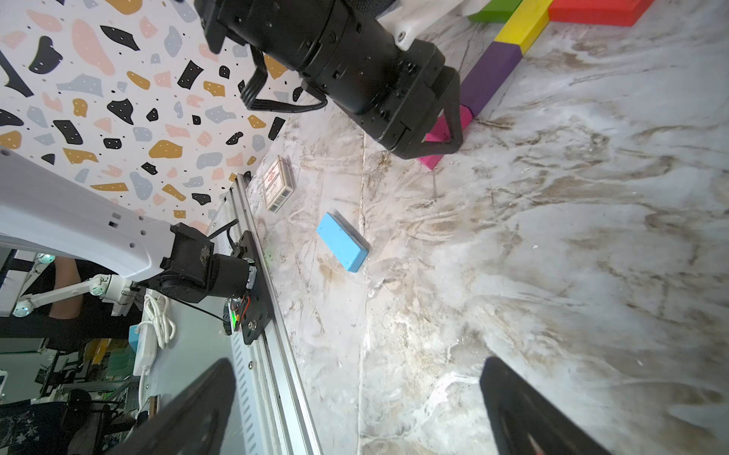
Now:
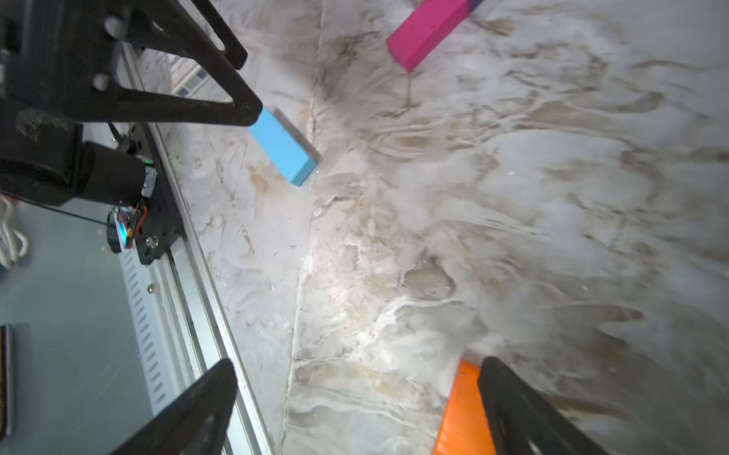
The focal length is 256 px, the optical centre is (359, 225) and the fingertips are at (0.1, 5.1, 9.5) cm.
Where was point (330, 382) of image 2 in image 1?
out of view
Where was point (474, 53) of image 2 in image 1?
[484, 147]
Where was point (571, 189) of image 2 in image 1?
[599, 257]
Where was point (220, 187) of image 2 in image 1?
[298, 277]
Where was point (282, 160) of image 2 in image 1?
[340, 252]
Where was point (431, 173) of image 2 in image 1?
[462, 252]
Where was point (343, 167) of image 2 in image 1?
[388, 253]
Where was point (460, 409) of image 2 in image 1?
out of view
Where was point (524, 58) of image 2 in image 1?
[528, 145]
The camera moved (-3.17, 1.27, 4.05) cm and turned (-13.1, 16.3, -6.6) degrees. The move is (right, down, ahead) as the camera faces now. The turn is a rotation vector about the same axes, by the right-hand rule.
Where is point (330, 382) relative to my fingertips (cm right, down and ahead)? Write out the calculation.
Same point in image 1: out of view, so can't triangulate
Depth by eye ≈ 19.7 cm
Right of the camera ≈ -2.2 cm
Down from the camera ≈ 11.3 cm
Offset = (right, down, depth) - fingertips = (-2.2, 11.3, 19.7) - (0.1, 5.1, 9.5) = (-2.3, 6.2, 10.2) cm
Between the fingers? no
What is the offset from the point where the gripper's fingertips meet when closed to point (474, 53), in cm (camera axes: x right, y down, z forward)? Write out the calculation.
Same point in image 1: (484, 147)
Lens distortion: small
With the camera's turn undone = (484, 147) rotated by (13.1, -16.3, 6.6) degrees = (421, 100)
Disparity in x = 421 - 474 = -53 px
Pixels from centre = 421 - 359 = 62 px
Depth = (focal length · move right - pixels from centre · move ahead) / disparity = (256 · (-3.17) - 62 · 4.05) / (-53) = (-811.52 - 251.1) / (-53) = -1062.62 / (-53) = 20.0 cm
Right of the camera ≈ 9.1 cm
Down from the camera ≈ -12.6 cm
Offset = (right, down, depth) - fingertips = (9.1, -12.6, 20.0) - (0.1, 5.1, 9.5) = (9.0, -17.7, 10.5) cm
Between the fingers? no
